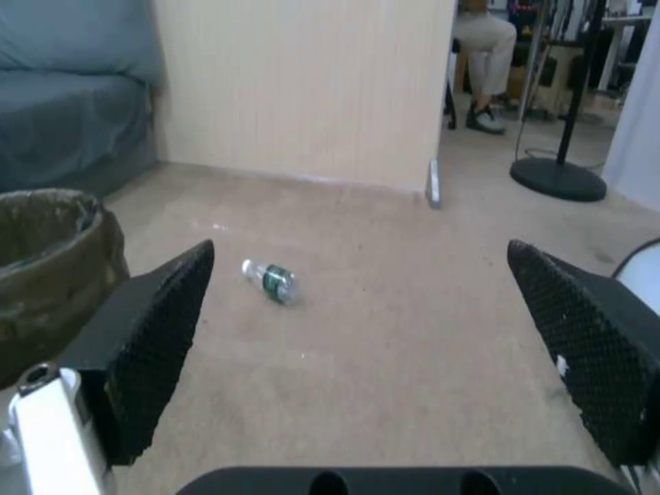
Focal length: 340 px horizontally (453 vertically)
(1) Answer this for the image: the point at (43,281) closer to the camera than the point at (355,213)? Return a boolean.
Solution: true
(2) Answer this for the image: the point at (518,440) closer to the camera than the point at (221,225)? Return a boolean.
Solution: true
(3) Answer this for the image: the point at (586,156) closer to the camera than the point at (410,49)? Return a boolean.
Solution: false
